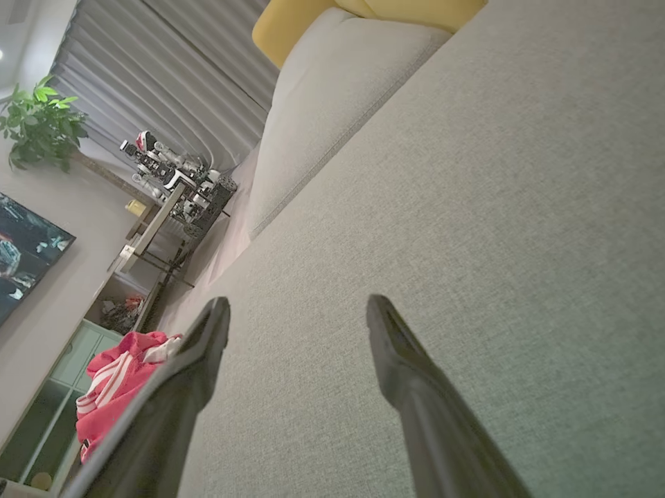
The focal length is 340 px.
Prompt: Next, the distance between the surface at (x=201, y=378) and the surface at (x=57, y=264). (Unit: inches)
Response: They're about 127.9 inches apart.

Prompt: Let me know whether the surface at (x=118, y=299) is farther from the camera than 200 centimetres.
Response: yep

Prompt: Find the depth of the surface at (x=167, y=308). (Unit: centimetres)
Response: It's roughly 250.4 centimetres from the lens.

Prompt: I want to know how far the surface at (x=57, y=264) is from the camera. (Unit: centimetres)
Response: Approximately 249.3 centimetres.

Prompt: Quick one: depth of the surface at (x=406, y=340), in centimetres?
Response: Close to 8.6 centimetres.

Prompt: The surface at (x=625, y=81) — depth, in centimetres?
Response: Estimated at 20.2 centimetres.

